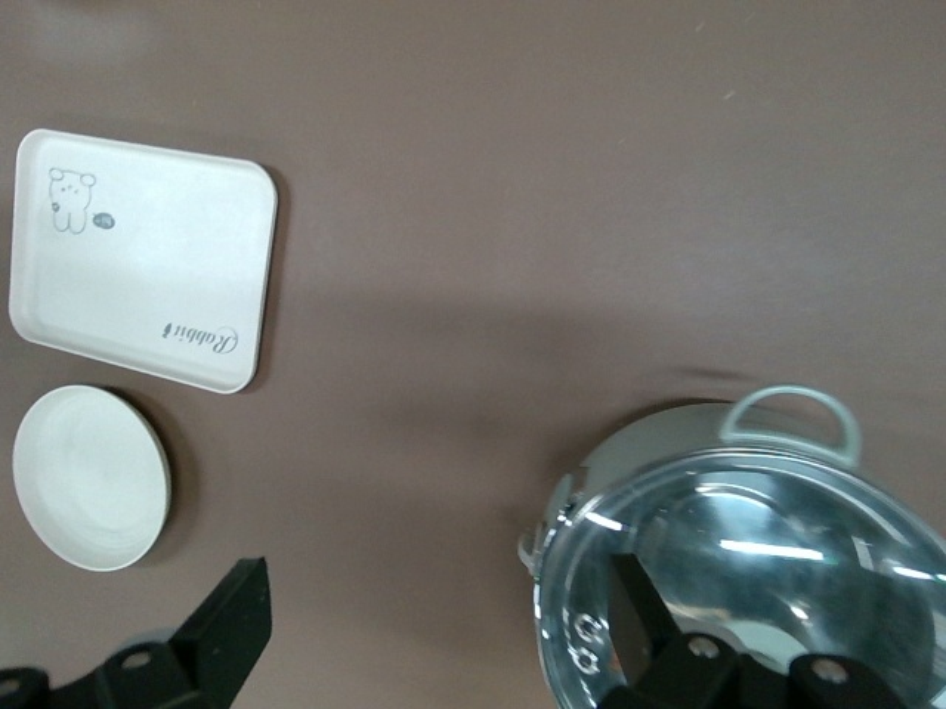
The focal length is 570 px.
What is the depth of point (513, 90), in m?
0.453
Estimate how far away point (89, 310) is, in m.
0.589
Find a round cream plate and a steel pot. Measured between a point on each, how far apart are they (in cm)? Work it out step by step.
Round cream plate: at (92, 476), depth ≈ 61.1 cm
Steel pot: at (754, 562), depth ≈ 40.4 cm
Difference in the image plane ≈ 61.2 cm
Depth difference = 61.1 - 40.4 = 20.7 cm
Total distance = sqrt(difference in the image plane^2 + depth difference^2) = sqrt(61.2^2 + 20.7^2) = 64.6 cm
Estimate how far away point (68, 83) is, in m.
0.565
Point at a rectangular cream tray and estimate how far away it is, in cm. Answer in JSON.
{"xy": [144, 281], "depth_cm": 56.6}
